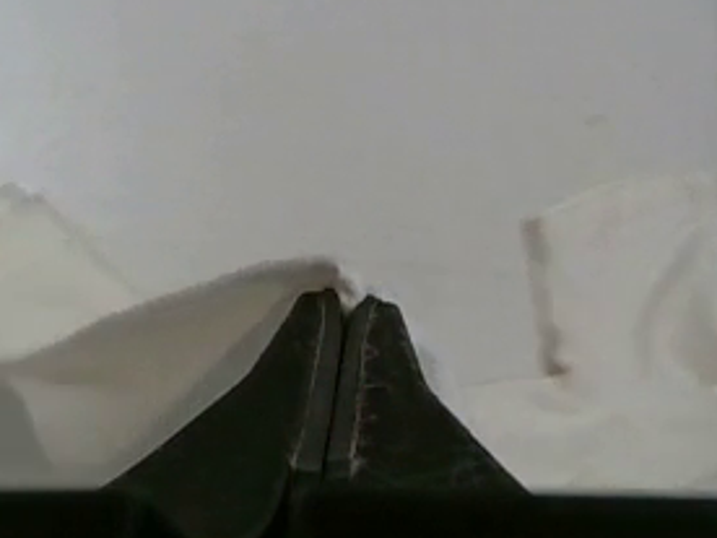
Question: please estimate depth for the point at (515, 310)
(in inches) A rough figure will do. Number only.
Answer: 21

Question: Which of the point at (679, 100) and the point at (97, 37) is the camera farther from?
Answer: point at (679, 100)

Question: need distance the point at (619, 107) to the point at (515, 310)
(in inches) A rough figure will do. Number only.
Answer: 6

